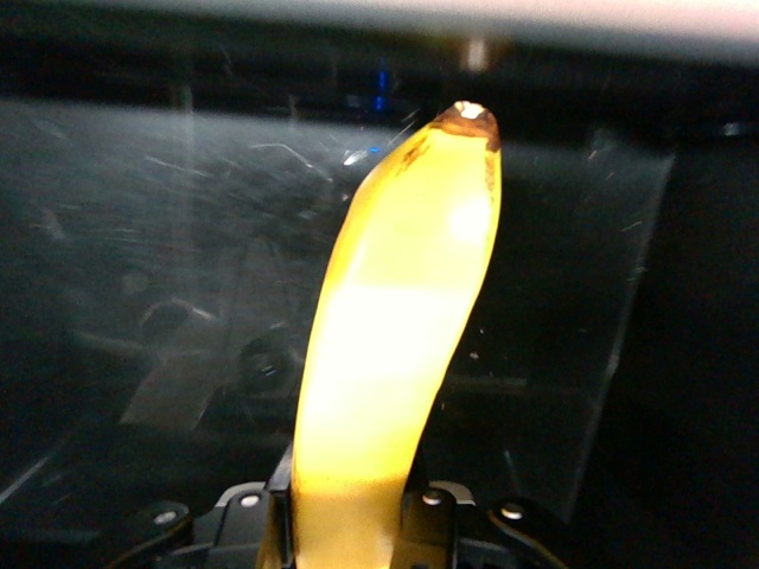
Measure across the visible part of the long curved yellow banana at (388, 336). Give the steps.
True size ≈ 3.3 cm
Edge pixels: (316, 314), (450, 356)
Size in the image = √((450 − 316)² + (356 − 314)²) = 140 px
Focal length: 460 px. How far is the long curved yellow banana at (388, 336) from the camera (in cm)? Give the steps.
Depth = focal length × true size ÷ size in the image = 460 × 3.3 ÷ 140 = 10.8 cm
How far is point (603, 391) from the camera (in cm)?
19.8
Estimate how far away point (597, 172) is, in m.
0.167
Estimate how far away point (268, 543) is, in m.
0.098
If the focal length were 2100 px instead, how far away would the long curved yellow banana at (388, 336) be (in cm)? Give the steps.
Depth = focal length × true size ÷ size in the image = 2100 × 3.3 ÷ 140 = 49.5 cm
